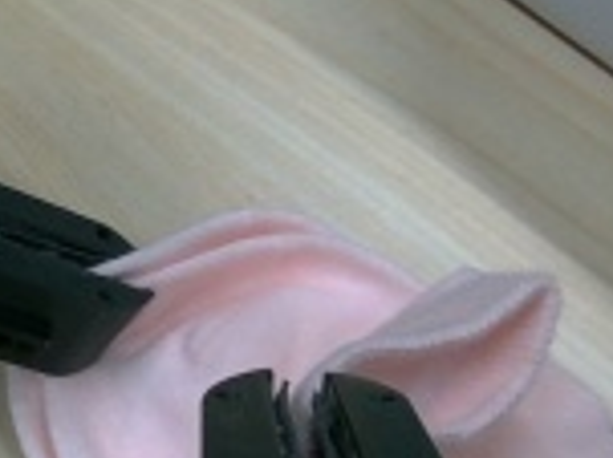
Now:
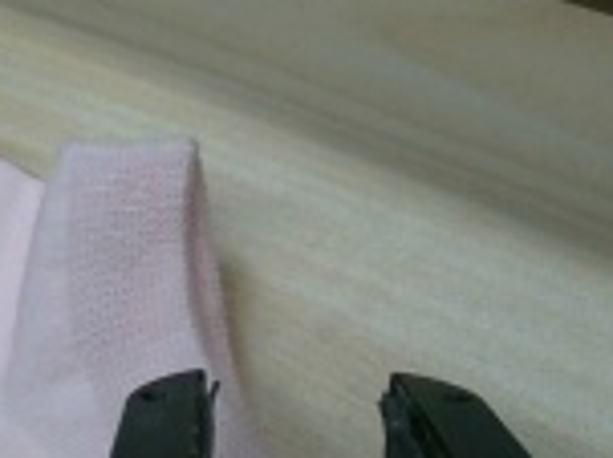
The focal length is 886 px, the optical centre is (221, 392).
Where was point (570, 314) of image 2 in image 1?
out of view
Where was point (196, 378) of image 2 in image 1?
on the gripper
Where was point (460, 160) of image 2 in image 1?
out of view
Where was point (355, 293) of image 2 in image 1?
out of view
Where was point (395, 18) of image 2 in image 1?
out of view
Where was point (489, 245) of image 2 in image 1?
out of view
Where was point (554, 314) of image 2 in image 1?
out of view
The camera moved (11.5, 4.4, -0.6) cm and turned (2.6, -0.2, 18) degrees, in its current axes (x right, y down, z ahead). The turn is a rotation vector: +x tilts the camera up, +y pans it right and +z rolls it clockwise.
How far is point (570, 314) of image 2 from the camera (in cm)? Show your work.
Match in image 1: out of view, so can't triangulate
Depth ≈ 12.7 cm
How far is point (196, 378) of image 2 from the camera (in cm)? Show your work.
Match in image 1: it moves with the camera, so can't triangulate
Depth ≈ 9.6 cm
